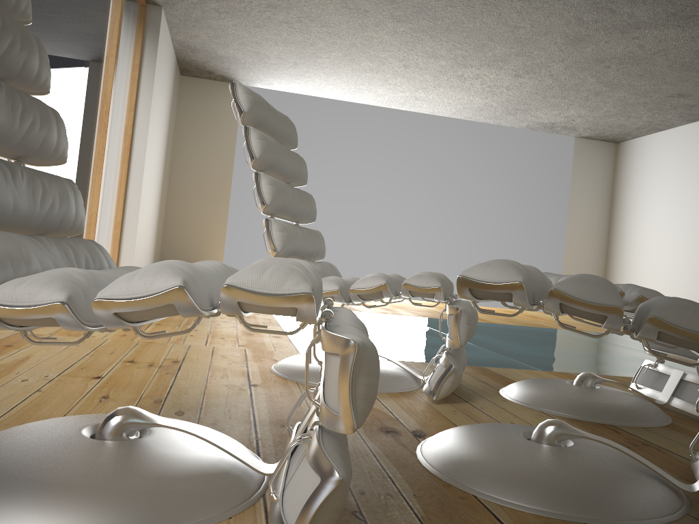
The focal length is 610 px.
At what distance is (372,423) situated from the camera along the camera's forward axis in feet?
5.04

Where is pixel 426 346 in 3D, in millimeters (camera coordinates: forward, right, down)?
(3213, 411, 544)

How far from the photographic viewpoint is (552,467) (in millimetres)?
1150

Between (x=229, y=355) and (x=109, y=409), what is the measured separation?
0.91 m

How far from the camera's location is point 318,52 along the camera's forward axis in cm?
603

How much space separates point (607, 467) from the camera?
118 centimetres

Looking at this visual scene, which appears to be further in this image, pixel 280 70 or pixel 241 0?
pixel 280 70

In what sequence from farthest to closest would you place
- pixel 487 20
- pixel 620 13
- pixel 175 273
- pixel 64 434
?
pixel 487 20 → pixel 620 13 → pixel 64 434 → pixel 175 273

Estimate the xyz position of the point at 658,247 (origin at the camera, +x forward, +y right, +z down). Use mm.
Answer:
(7459, 3808, 43)

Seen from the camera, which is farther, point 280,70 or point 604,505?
point 280,70

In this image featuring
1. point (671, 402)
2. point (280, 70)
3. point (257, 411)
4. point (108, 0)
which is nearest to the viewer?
point (257, 411)

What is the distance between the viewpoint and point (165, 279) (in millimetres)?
800

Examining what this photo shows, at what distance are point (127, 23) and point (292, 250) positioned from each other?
339 cm

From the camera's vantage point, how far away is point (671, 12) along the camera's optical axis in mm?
4402

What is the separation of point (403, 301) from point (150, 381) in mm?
5637

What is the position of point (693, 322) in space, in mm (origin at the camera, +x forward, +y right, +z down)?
(972, 553, 126)

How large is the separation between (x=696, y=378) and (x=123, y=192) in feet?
14.7

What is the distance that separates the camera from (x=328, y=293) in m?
1.91

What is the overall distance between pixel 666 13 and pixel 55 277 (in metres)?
4.83

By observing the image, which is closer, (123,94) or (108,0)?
(108,0)

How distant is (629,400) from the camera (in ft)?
6.35

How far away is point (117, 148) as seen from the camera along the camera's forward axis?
4746 millimetres

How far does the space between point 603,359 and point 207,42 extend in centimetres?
472
